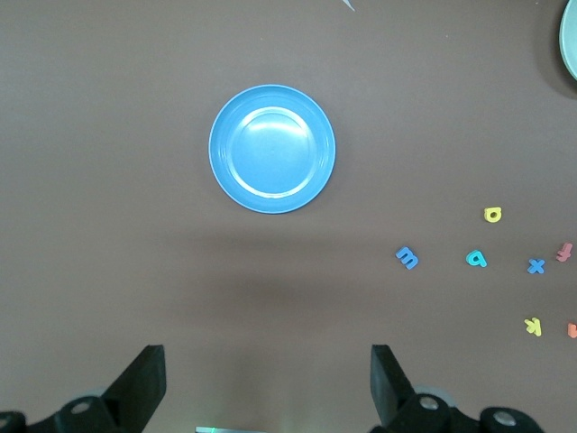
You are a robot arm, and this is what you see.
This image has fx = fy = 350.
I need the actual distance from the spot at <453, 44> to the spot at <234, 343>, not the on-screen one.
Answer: Roughly 610 mm
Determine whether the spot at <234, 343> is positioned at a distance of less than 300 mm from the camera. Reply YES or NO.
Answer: NO
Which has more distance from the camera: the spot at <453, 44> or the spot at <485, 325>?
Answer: The spot at <485, 325>
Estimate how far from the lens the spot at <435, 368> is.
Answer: Roughly 629 mm
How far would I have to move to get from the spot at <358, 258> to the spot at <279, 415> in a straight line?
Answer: Roughly 333 mm
